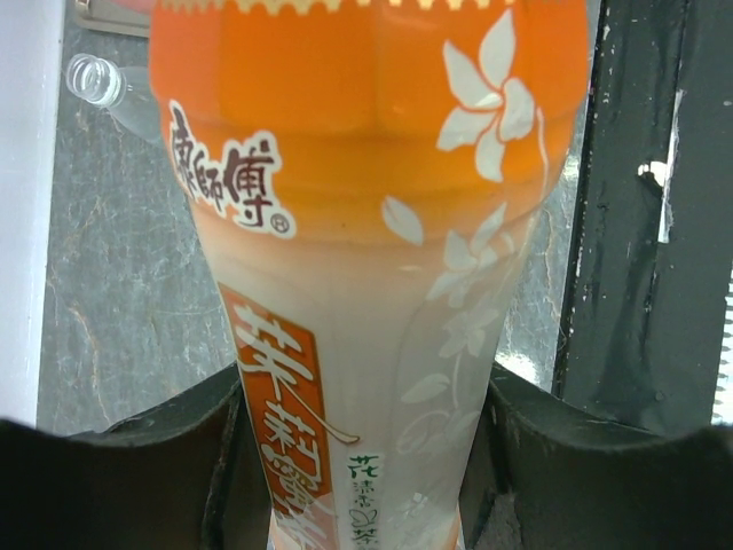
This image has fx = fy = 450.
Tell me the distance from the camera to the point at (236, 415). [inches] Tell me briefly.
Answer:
It's roughly 3.5 in from the lens.
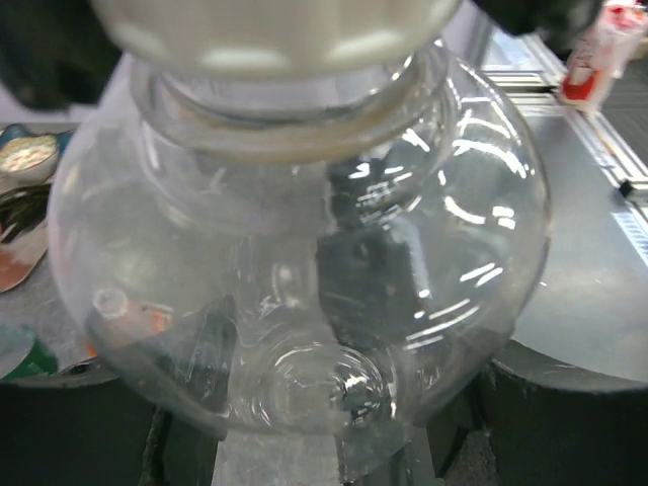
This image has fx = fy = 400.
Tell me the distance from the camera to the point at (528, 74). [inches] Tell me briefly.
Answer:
It's roughly 36.0 in from the lens.
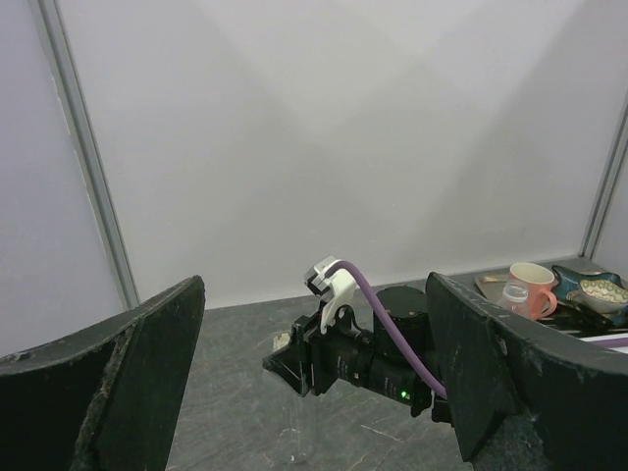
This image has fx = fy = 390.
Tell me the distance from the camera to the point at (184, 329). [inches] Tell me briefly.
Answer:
It's roughly 5.0 in from the lens.
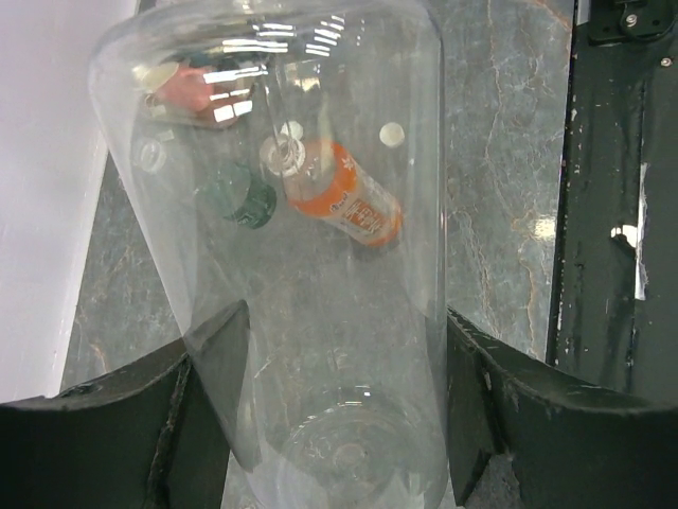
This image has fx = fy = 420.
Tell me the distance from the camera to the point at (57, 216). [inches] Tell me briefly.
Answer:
It's roughly 26.5 in from the lens.
